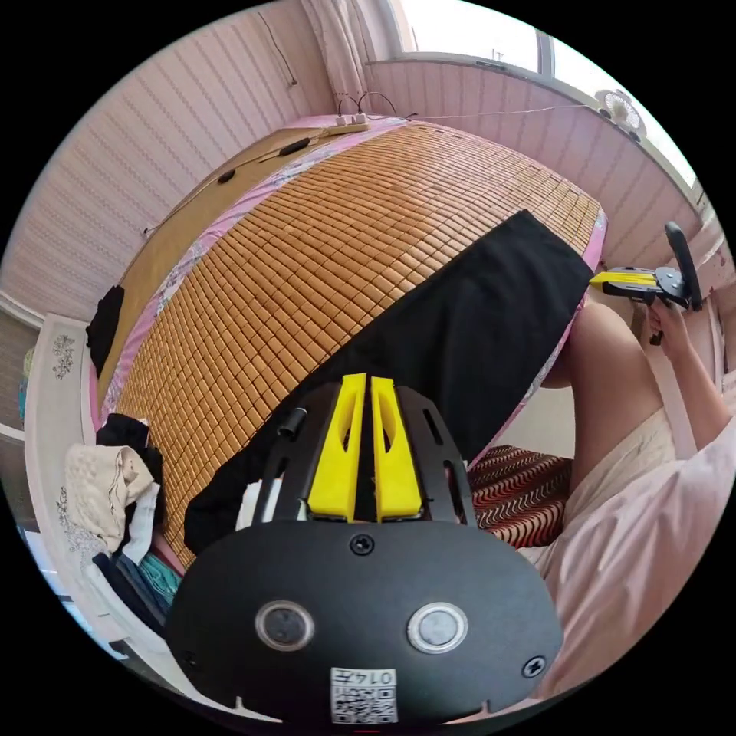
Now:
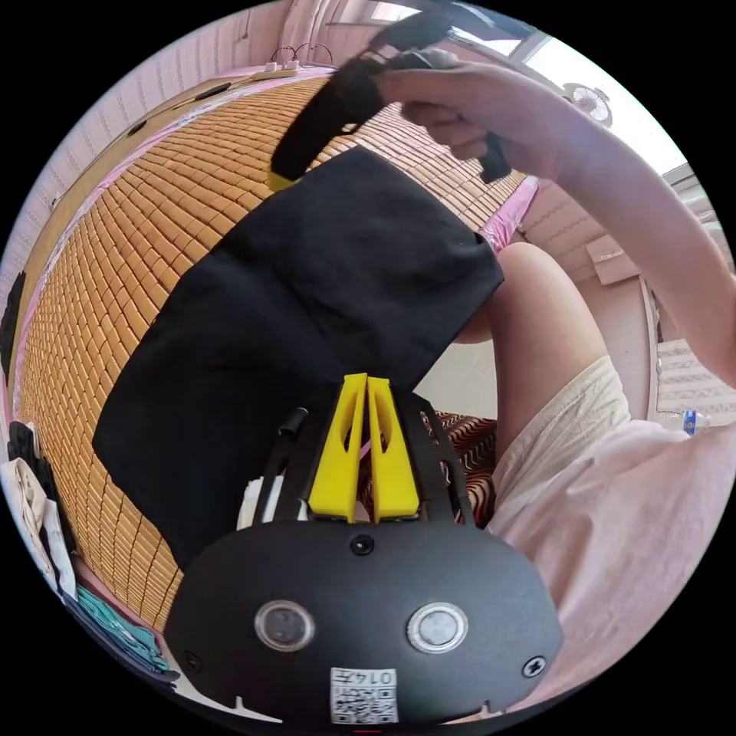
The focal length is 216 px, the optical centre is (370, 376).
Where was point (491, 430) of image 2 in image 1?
[565, 467]
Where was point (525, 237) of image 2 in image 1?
[605, 265]
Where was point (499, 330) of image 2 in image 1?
[575, 379]
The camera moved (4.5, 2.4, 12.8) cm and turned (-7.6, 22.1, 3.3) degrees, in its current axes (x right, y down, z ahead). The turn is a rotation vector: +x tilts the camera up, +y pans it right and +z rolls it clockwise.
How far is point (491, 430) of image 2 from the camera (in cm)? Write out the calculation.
Match in image 1: (565, 467)
Lens distortion: too large to triangulate
Estimated depth: about 41.5 cm
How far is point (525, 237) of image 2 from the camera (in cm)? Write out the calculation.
Match in image 1: (605, 265)
Lens distortion: too large to triangulate
Estimated depth: about 119.5 cm
